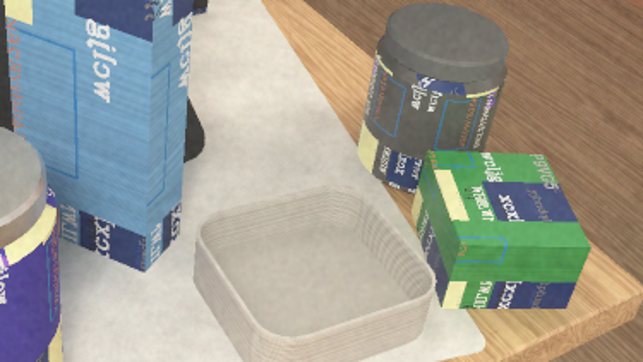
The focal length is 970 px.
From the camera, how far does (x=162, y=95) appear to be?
490 millimetres

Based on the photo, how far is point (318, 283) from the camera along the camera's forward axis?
22.01 inches

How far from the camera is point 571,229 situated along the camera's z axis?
55.4 cm

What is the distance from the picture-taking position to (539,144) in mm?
2312

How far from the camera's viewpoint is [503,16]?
2830 mm

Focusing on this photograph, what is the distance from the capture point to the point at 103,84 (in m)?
0.49
